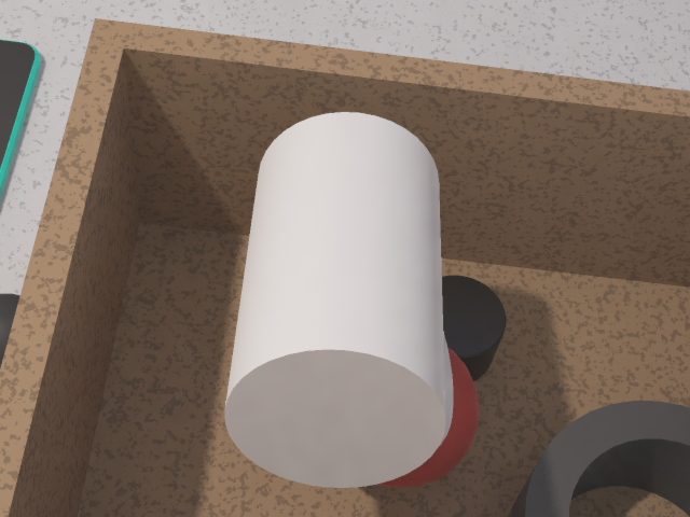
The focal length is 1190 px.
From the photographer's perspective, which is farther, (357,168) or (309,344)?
(357,168)

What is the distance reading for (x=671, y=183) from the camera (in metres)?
0.49

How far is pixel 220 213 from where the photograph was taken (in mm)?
537

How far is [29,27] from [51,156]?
8.5 centimetres

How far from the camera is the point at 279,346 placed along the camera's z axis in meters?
0.34

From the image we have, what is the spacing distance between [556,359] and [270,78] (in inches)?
7.19

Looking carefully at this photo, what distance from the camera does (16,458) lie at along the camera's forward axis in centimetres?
35.8

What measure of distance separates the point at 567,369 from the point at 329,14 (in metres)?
0.24

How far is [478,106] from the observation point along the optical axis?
0.46m

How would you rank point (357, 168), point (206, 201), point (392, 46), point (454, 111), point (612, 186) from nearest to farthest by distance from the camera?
point (357, 168) → point (454, 111) → point (612, 186) → point (206, 201) → point (392, 46)

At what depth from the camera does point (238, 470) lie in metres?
0.49

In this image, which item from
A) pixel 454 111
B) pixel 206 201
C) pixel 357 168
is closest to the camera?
pixel 357 168

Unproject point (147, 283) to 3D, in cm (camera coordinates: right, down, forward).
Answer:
(-8.8, 1.1, 53.1)

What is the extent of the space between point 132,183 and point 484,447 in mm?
188

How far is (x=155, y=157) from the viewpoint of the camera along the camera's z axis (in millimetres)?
506

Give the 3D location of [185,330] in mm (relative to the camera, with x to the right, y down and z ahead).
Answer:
(-70, 31, 520)

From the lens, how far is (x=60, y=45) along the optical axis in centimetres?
60.6

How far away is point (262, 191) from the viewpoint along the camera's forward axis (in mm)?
407

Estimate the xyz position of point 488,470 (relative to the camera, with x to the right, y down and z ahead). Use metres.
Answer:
(0.060, 0.089, 0.497)

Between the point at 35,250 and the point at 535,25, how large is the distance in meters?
0.35

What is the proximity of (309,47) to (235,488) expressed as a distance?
0.18m

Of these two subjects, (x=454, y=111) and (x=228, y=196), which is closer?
(x=454, y=111)
